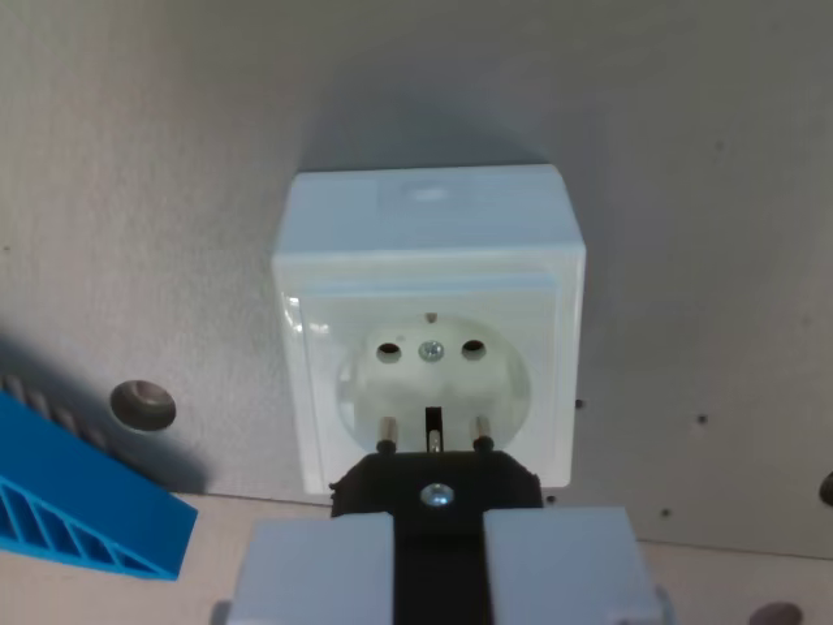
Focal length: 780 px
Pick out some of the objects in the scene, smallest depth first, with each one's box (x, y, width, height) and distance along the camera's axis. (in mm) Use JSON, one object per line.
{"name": "white power socket", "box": [272, 165, 312, 328], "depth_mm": 151}
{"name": "blue plastic part", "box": [0, 393, 197, 186], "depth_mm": 205}

